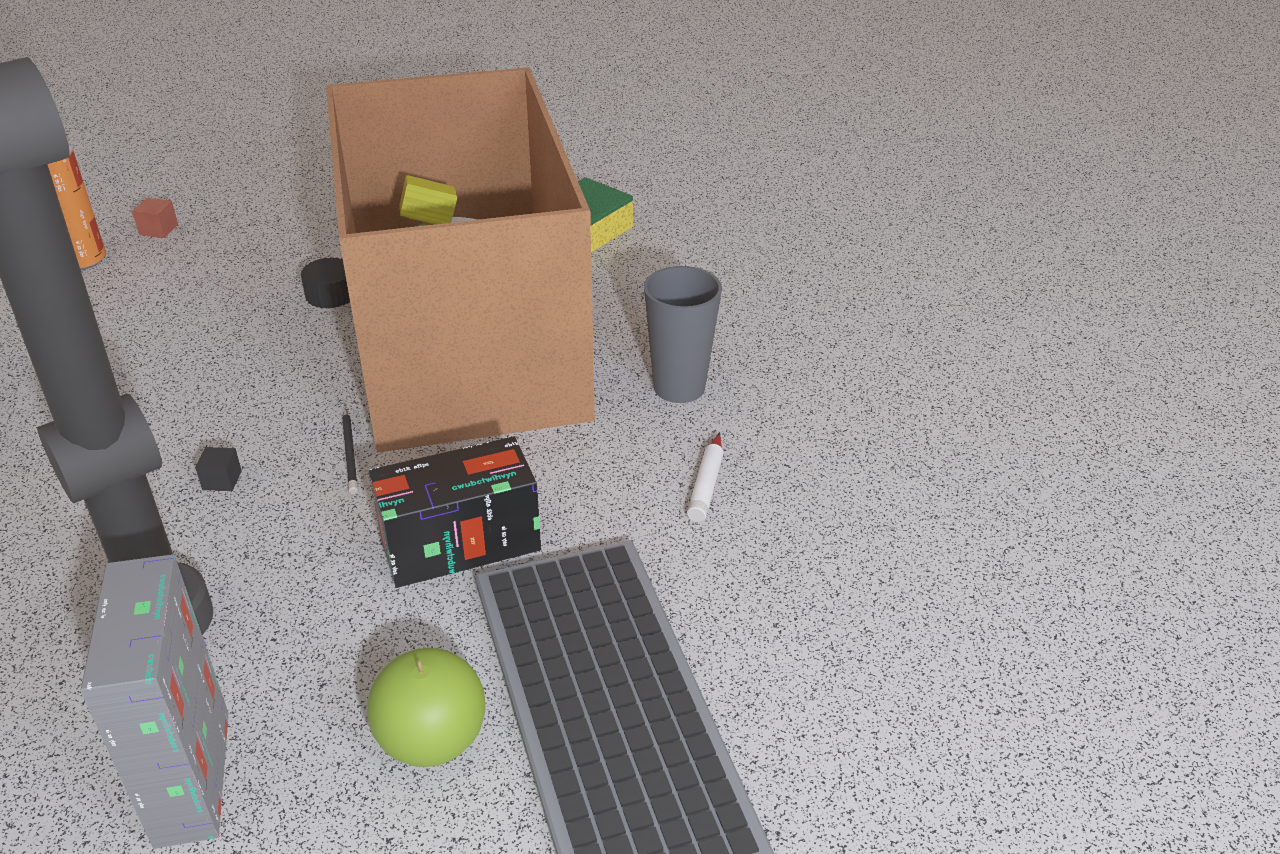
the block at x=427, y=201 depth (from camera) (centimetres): 112.7
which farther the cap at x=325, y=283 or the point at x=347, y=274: cap at x=325, y=283
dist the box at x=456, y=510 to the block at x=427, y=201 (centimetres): 35.8
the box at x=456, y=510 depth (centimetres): 91.0
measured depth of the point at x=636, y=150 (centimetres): 153.3
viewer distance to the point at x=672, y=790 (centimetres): 78.1
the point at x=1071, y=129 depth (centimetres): 159.0
